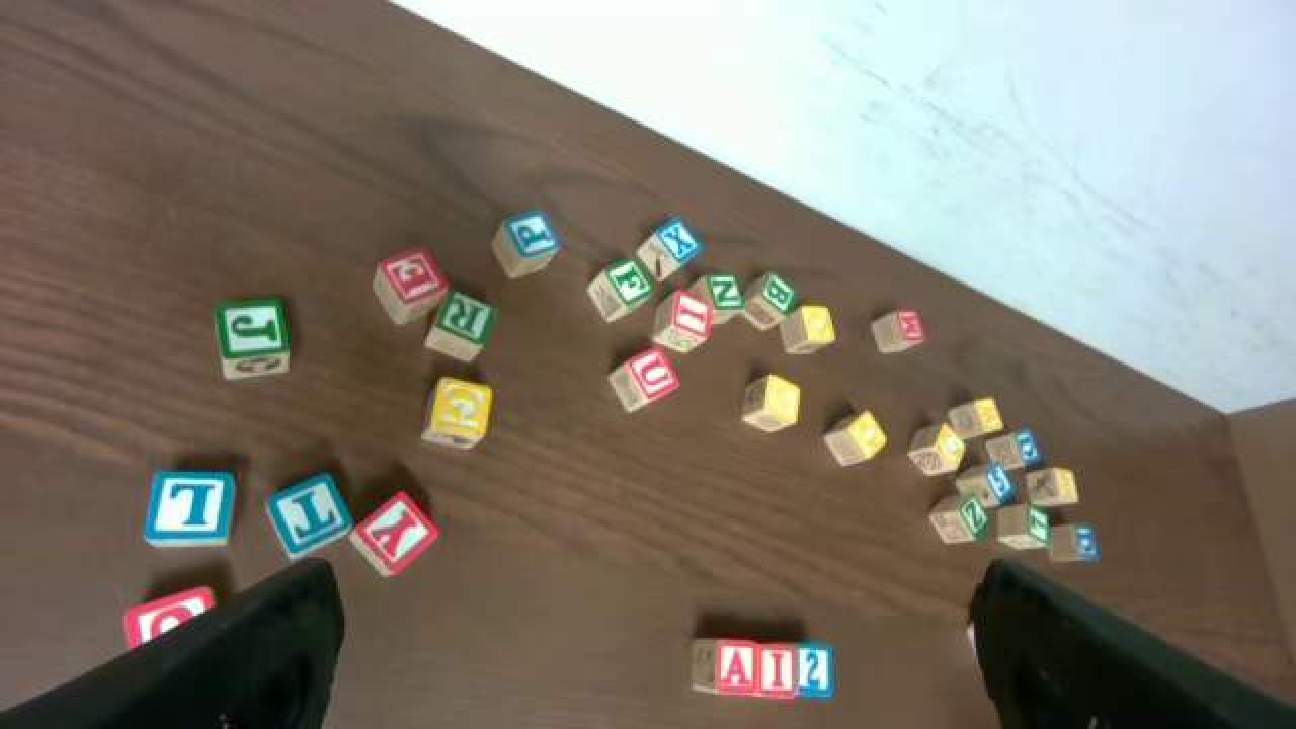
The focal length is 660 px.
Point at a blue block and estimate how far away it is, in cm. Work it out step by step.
Position in the image: (308, 509)
Edges: (296, 487), (323, 546)
Size in the image = sqrt((323 - 296)^2 + (546 - 487)^2) = 65 px
Actual size ≈ 3.1 cm
Distance = focal length * actual size / size in the image = 660 * 3.1 / 65 = 31.5 cm
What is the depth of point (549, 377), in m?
0.433
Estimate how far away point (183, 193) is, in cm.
36.3
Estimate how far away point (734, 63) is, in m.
0.493
